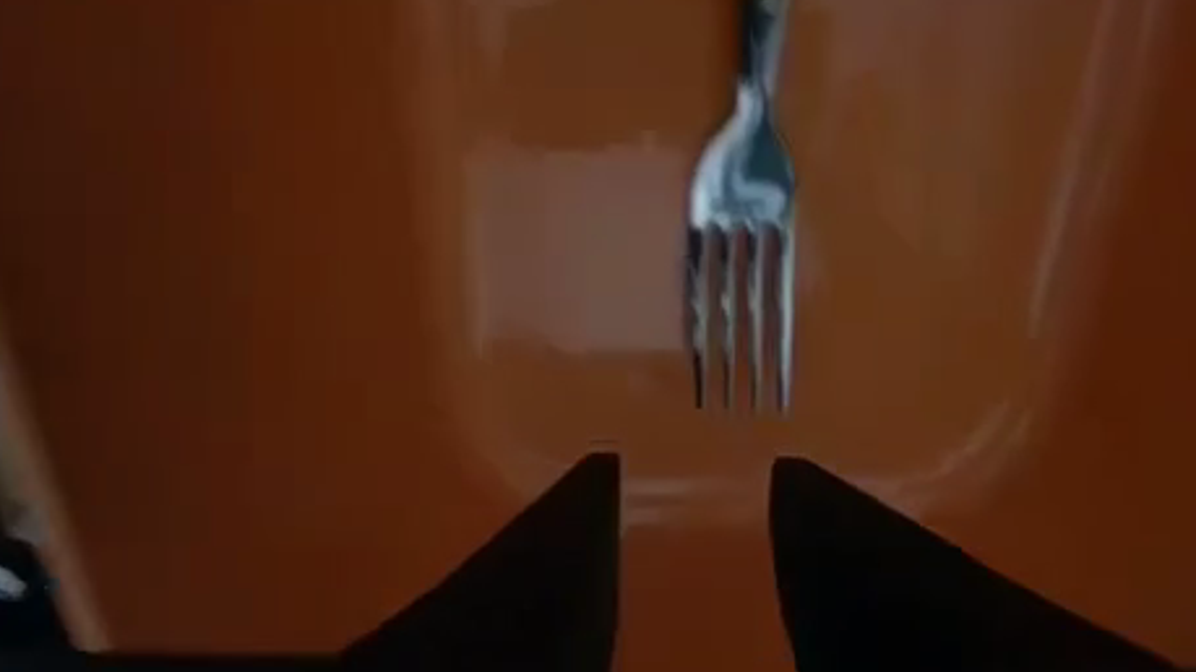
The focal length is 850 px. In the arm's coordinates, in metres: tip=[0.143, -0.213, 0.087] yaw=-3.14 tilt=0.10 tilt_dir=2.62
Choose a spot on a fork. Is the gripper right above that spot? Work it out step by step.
Fork: pixel (741, 214)
Spot straight below the gripper: (641, 274)
Gap right in the picture ≈ 0.023 m
Gap up in the picture ≈ 0.015 m
Picture right, in the arm's axes = (cos(yaw), sin(yaw)) = (cos(-3.14), sin(-3.14)) = (-1.000, -0.002)
Picture up, in the arm's axes = (-sin(yaw), cos(yaw)) = (0.002, -1.000)
Move = gap right · picture right + gap up · picture up = 0.023 · (-1.000, -0.002) + 0.015 · (0.002, -1.000) = (-0.023, -0.015) m
Target = tip + move = (0.143, -0.213) + (-0.023, -0.015) = (0.120, -0.228) m
Length of the move = √((-0.023)² + (-0.015)²) = 0.027 m
Lined up (within 0.02 m)? 0.027 ≥ 0.02, so no
